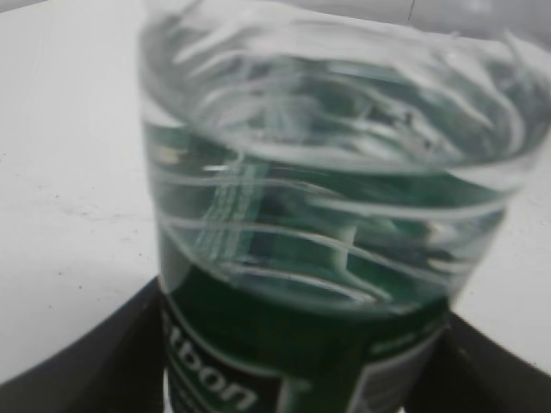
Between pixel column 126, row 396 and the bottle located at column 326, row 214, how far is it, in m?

0.134 metres

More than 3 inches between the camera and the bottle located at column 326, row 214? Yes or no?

yes

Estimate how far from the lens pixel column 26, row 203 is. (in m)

0.197 metres

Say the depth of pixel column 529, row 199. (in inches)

9.0 inches

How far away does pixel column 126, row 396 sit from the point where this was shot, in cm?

8.3 centimetres

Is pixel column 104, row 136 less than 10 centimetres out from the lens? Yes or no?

no

